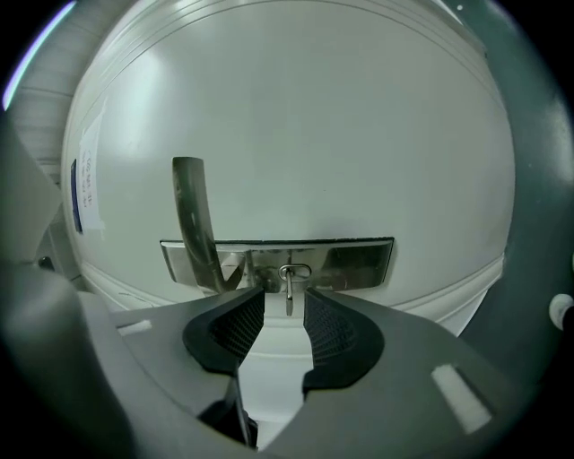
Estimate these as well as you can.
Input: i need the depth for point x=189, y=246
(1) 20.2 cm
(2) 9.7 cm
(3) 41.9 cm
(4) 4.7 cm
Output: (2)
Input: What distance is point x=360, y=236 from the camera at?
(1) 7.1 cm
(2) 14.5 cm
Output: (2)
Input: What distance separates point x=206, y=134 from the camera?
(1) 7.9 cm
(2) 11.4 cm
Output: (2)
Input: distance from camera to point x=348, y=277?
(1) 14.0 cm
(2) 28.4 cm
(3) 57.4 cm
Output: (1)
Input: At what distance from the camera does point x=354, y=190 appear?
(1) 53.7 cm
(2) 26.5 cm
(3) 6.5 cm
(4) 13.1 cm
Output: (4)
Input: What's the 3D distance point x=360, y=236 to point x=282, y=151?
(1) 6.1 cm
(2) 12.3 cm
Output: (2)
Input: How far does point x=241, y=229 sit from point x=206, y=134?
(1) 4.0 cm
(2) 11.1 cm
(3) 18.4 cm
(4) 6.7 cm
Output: (2)
